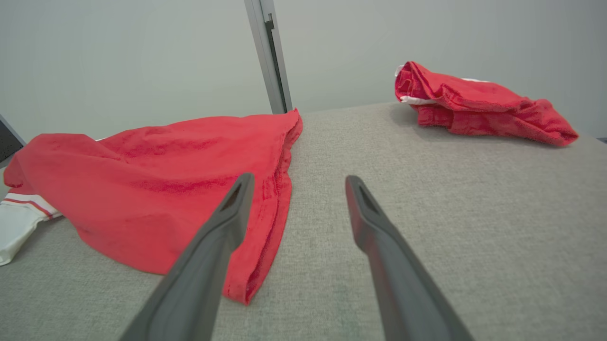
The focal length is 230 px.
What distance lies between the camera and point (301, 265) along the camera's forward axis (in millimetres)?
163

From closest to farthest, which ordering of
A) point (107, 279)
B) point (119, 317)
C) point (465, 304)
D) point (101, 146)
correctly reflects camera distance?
point (465, 304)
point (119, 317)
point (107, 279)
point (101, 146)

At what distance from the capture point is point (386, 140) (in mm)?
270

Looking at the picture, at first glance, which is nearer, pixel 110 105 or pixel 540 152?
pixel 540 152

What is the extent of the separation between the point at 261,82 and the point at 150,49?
29.9 cm

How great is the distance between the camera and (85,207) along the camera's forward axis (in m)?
0.211

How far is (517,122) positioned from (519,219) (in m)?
0.116

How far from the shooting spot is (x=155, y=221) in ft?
0.622

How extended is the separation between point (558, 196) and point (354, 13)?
52.1 centimetres

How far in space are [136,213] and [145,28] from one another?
0.589m

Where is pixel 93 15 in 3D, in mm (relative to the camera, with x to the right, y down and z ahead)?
(-520, -383, 554)

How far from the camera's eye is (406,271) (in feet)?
0.213

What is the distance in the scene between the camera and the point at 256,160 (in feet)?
0.834

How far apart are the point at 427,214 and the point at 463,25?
57.2 centimetres

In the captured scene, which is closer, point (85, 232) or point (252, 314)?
point (252, 314)

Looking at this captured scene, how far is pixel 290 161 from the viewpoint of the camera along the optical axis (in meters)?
0.258

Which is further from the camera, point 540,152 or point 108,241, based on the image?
point 540,152

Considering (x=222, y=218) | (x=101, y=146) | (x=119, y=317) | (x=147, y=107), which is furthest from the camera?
(x=147, y=107)

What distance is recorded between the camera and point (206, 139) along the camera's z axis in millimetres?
308

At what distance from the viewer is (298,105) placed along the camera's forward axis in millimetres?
669

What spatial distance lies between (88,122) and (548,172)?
1.083m

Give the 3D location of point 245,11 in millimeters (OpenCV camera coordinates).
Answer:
(-130, -367, 536)

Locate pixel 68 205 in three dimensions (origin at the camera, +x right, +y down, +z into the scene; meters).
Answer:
(-0.223, 0.036, 0.214)
